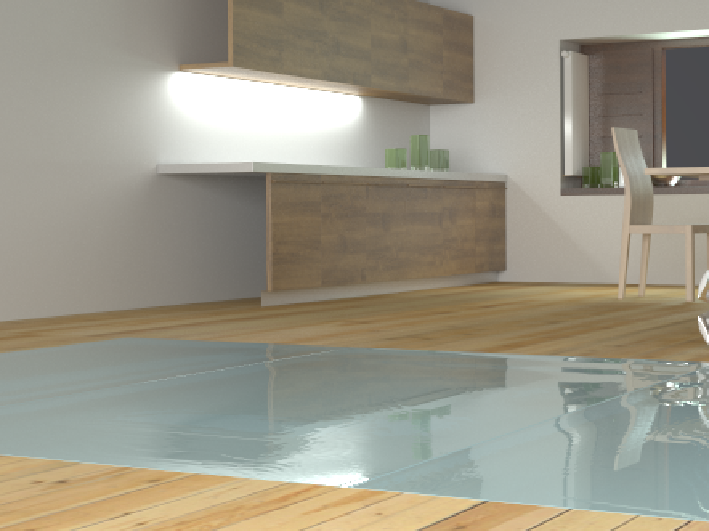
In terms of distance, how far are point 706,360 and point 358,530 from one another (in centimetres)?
280

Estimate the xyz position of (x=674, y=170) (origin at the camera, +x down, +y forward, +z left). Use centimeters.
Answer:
(-52, 769, -176)

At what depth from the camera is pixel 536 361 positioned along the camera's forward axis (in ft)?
15.9

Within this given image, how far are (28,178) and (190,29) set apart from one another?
1594 mm

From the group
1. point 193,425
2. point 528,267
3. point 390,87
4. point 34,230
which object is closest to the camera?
point 193,425

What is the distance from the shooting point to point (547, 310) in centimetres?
742

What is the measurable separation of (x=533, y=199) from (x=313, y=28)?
8.29ft

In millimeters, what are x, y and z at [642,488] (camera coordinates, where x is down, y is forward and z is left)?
(411, 2606, -531)

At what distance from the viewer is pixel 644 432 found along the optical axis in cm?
327

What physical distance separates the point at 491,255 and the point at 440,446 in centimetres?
731

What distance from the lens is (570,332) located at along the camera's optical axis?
6.01 metres

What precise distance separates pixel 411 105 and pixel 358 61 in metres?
1.47

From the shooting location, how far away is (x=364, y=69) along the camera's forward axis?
9287 mm

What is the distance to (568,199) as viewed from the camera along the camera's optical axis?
10309 millimetres

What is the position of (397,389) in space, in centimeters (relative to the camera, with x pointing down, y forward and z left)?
(36, 416, -13)

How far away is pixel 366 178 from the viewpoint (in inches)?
347

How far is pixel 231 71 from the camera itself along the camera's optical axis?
8.29 m

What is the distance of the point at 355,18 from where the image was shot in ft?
30.1

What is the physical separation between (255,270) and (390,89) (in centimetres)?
163

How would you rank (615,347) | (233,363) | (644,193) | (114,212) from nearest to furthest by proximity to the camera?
(233,363)
(615,347)
(114,212)
(644,193)

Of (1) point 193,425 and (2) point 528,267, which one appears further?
(2) point 528,267

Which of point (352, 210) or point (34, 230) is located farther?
point (352, 210)

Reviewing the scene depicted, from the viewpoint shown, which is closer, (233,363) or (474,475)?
(474,475)
